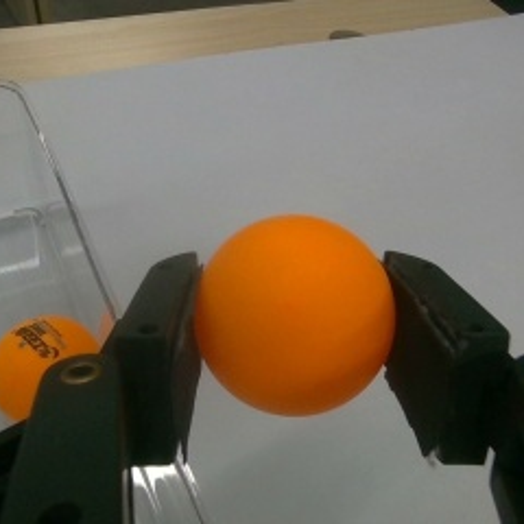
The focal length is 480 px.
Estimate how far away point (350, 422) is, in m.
0.212
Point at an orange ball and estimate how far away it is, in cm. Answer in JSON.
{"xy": [293, 317], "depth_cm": 7.1}
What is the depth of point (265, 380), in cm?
7.8
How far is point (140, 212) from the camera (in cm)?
25.9
